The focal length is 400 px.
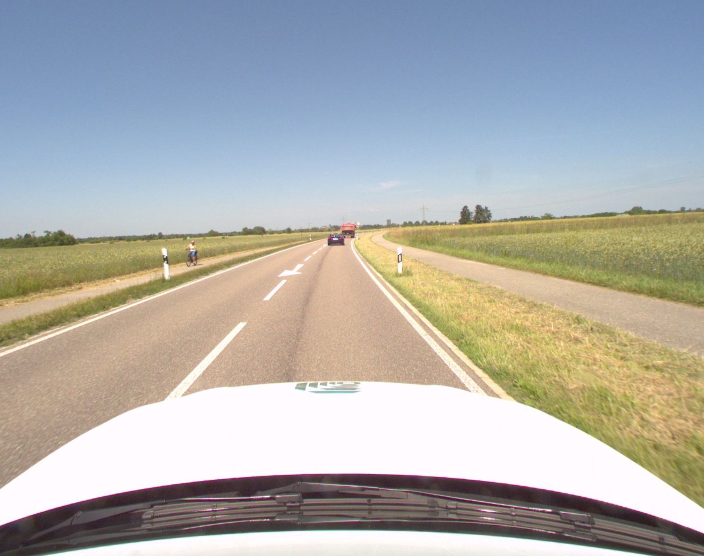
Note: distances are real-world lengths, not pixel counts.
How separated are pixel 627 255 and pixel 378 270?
300 inches

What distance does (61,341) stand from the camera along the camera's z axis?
561 centimetres

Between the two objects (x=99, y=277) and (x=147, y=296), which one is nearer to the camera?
(x=147, y=296)

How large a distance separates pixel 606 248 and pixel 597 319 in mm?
9657

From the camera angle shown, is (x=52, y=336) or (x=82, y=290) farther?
(x=82, y=290)

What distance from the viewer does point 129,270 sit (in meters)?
22.1

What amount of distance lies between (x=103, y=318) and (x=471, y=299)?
282 inches

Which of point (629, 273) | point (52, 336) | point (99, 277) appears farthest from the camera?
point (99, 277)

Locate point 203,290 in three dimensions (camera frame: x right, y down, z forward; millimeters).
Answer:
(-3924, 321, 10383)

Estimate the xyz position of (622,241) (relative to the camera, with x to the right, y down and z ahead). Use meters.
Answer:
(10.56, -1.52, 16.68)

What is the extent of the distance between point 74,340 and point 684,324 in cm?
946

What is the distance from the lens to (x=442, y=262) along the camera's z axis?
2060 centimetres

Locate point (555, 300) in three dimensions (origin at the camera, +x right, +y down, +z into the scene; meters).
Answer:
(4.42, 0.45, 9.36)

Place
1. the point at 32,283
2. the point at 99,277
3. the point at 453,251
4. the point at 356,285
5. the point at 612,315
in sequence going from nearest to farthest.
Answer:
the point at 612,315 < the point at 356,285 < the point at 32,283 < the point at 99,277 < the point at 453,251

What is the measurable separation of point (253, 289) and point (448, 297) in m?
5.00

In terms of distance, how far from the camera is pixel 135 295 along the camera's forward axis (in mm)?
9597

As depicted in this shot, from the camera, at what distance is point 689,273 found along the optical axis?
10583mm

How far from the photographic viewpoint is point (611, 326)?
21.5 ft

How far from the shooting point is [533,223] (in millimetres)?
42052

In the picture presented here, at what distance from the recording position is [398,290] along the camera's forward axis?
34.1 ft

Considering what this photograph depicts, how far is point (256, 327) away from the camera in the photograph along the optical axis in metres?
6.48

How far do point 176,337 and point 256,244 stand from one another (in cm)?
4957

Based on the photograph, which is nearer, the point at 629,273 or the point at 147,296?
the point at 147,296
